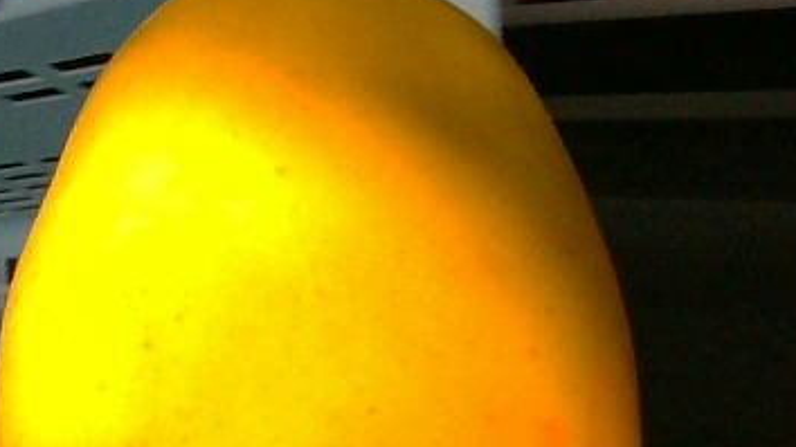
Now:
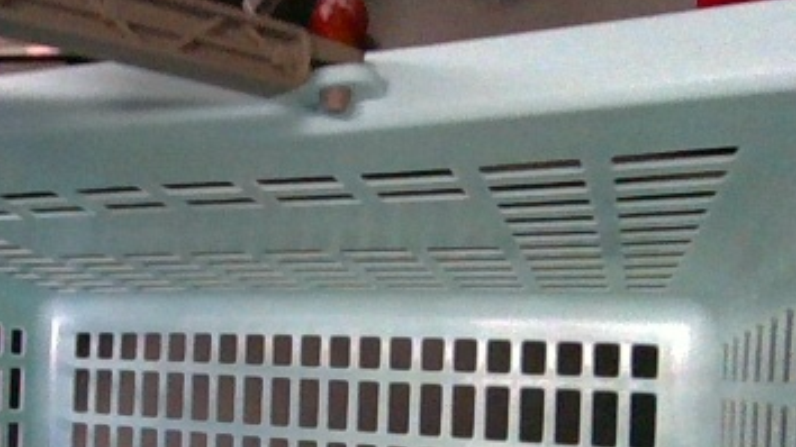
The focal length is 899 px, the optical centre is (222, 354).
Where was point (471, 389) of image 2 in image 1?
hidden
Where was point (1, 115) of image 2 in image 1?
out of view
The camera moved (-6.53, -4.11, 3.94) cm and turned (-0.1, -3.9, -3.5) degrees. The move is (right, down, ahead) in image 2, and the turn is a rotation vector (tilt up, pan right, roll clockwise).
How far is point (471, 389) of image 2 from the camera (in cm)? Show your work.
Same point in image 1: hidden, so can't triangulate
Depth ≈ 37.7 cm
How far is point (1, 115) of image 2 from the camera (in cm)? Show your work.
Same point in image 1: out of view, so can't triangulate
Depth ≈ 23.1 cm
